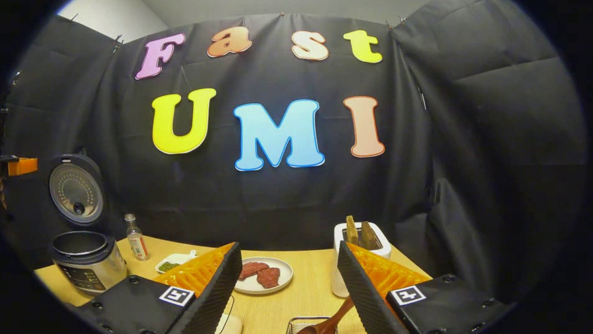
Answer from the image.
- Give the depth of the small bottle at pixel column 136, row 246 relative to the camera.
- It's about 467 mm away.
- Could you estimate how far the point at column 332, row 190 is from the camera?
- That's 789 mm.
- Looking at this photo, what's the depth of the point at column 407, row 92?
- I'd estimate 830 mm.
